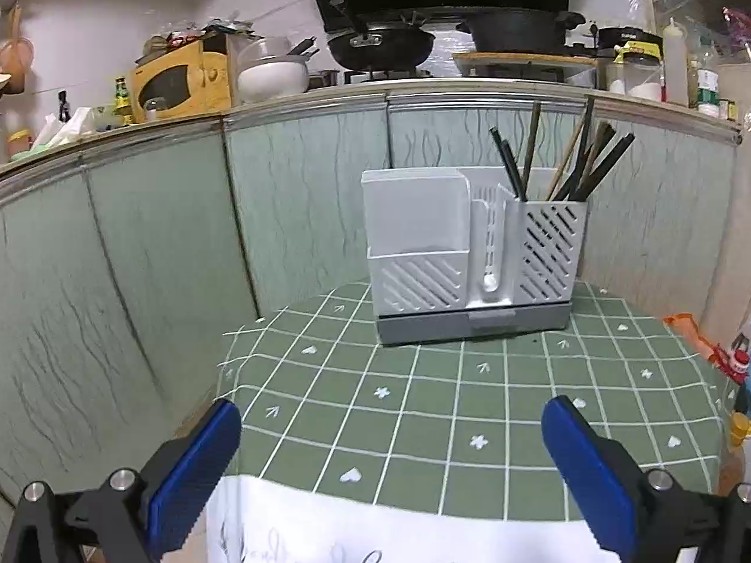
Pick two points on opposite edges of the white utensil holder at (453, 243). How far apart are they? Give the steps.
Real span ≈ 19.2 cm
Edge pixels: (472, 167), (484, 332)
Apparent span = √((484 - 472)² + (332 - 167)²) = 165 px
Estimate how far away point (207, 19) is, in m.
1.14
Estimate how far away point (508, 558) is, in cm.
19.5
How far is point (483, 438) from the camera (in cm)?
29.1
